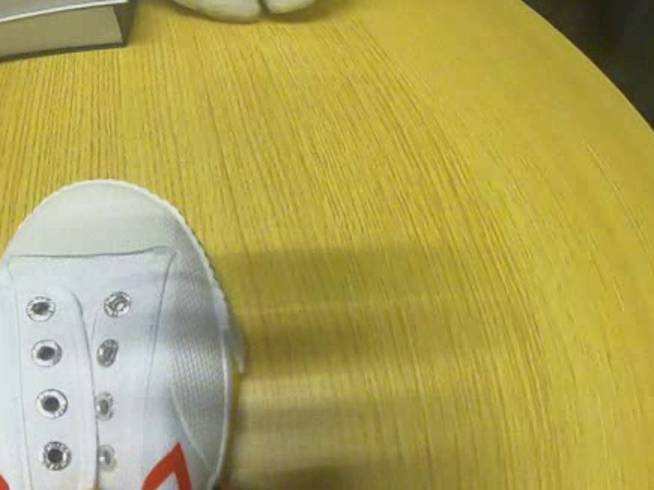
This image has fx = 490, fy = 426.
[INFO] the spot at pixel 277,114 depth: 10.7 inches.
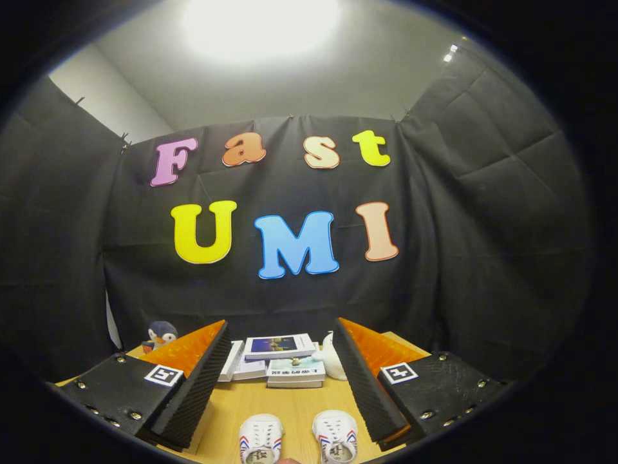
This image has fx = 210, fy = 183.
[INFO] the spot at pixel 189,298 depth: 32.8 inches.
